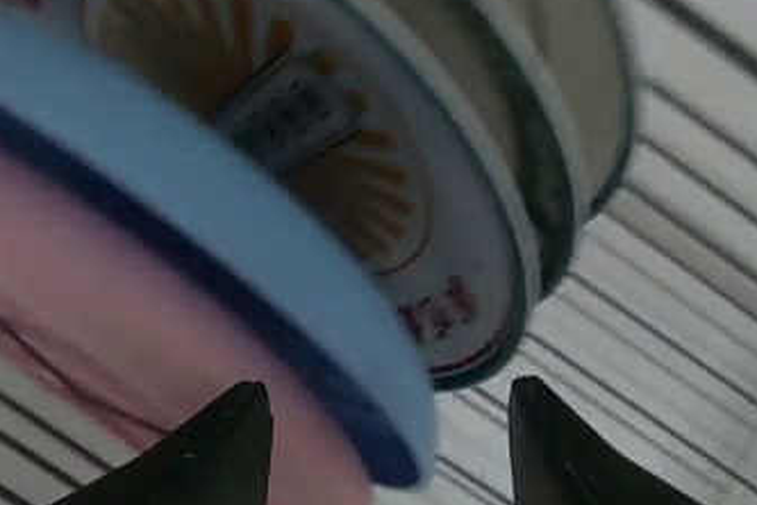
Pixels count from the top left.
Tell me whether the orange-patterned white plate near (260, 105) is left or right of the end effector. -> left
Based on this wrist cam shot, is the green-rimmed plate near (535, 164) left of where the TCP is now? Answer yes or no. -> no
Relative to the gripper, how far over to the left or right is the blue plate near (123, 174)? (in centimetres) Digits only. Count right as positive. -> -4.7
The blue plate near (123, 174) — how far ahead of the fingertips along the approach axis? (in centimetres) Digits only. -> 3.6
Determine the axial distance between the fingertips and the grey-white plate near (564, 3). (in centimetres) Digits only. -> 9.8
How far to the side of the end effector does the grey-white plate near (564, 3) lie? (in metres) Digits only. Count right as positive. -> +0.038
